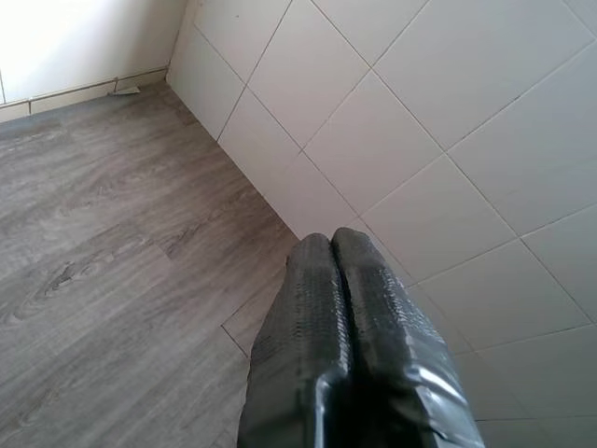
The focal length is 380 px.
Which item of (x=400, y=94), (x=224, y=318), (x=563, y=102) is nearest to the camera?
(x=563, y=102)

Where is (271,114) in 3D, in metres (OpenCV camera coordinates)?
(-0.059, -0.236, 0.850)

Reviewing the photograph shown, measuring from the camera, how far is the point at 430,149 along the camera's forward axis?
662 mm

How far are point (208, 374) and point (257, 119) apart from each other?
0.56 metres

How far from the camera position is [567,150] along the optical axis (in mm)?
536

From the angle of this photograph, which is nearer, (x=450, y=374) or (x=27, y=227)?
(x=450, y=374)

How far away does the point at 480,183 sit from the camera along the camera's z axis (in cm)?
63.6

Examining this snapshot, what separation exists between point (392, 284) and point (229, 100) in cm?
90.7

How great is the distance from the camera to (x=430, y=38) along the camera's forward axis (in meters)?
0.57

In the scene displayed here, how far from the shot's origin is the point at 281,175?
927 mm

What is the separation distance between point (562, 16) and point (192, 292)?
74.4 centimetres

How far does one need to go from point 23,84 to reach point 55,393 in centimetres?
55.2

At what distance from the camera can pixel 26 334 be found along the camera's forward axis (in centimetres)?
61.0

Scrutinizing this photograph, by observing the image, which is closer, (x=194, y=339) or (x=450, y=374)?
(x=450, y=374)

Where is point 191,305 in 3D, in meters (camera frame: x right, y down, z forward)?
(-0.214, 0.174, 0.762)

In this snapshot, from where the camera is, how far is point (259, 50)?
0.78m

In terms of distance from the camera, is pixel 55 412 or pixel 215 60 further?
pixel 215 60

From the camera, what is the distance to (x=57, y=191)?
2.418ft

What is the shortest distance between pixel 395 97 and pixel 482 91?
0.462 ft

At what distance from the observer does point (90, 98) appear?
2.770 ft

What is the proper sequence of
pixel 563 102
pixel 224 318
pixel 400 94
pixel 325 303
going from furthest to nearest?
pixel 224 318 > pixel 400 94 > pixel 563 102 > pixel 325 303

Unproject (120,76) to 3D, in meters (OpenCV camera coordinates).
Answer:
(-0.402, -0.324, 0.854)

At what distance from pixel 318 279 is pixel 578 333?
2.606 feet
